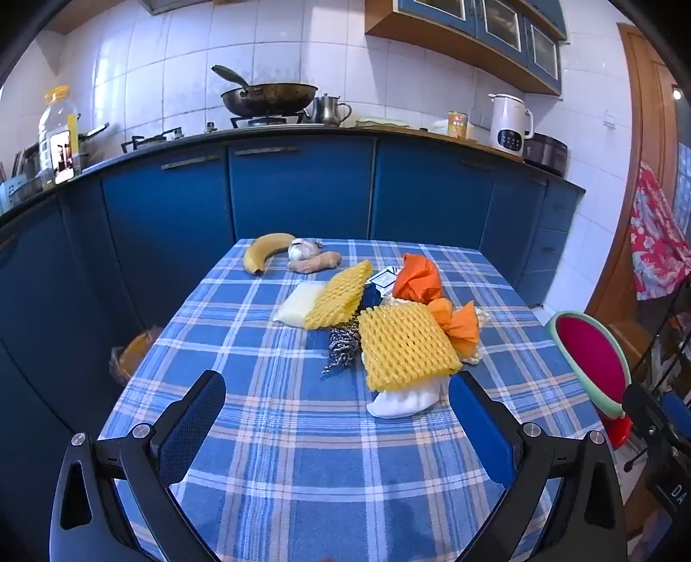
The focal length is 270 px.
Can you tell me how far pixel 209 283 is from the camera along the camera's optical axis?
401mm

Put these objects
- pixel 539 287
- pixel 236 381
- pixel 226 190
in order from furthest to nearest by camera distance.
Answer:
pixel 539 287, pixel 226 190, pixel 236 381

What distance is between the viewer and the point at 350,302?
0.874 feet

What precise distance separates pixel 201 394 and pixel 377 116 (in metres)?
1.278

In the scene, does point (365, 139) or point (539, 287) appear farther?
point (539, 287)

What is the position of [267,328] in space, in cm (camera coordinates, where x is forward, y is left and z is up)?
(31.8, 8.8, -4.0)

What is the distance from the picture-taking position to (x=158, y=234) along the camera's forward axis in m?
0.587

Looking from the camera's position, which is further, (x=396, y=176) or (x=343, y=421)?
(x=396, y=176)

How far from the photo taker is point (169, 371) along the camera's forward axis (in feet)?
0.795

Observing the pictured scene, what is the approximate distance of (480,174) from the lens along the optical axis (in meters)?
0.742

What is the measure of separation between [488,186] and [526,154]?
2.124 ft

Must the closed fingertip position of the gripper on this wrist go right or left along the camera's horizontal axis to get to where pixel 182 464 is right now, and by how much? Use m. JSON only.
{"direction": "left", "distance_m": 0.051}

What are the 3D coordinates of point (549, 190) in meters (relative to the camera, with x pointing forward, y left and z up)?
(0.852, -0.950, 0.474)

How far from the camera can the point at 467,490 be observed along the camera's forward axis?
6.02 inches

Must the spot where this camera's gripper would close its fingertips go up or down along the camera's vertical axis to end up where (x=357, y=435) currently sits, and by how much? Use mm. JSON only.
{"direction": "down", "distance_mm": 84}

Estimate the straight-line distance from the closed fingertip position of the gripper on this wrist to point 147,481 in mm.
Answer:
102

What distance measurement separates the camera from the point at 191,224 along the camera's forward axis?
1.984 feet

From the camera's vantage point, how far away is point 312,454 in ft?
0.615

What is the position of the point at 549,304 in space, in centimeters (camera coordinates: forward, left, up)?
(126.1, -129.2, -5.2)

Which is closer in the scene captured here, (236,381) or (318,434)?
(318,434)

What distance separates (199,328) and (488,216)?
0.966 metres

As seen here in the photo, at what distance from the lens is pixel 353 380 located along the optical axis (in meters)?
0.256

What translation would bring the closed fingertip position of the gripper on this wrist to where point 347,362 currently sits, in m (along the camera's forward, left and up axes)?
(0.135, -0.009, -0.033)

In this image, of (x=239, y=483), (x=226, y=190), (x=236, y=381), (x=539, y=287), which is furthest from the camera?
(x=539, y=287)

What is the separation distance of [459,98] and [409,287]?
1339 millimetres

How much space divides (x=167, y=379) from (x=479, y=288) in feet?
1.554

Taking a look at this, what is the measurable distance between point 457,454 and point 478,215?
0.865 meters
